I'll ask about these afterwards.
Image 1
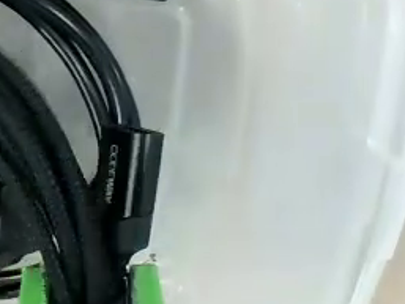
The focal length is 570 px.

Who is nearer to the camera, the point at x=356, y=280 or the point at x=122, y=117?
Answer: The point at x=356, y=280
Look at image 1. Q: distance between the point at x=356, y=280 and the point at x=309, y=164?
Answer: About 118 millimeters
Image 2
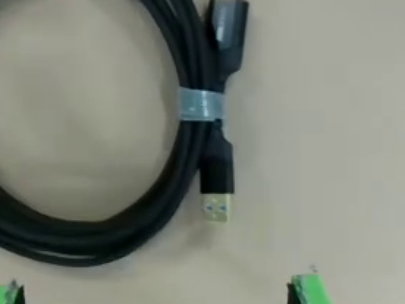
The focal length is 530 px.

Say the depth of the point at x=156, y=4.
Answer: About 218 millimeters
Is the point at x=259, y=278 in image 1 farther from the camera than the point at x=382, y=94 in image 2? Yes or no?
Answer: Yes
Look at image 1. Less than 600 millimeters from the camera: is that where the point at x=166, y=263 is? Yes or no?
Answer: Yes
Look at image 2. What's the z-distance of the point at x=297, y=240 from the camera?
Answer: About 243 millimeters
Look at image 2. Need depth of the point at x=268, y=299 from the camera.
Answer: About 246 millimeters
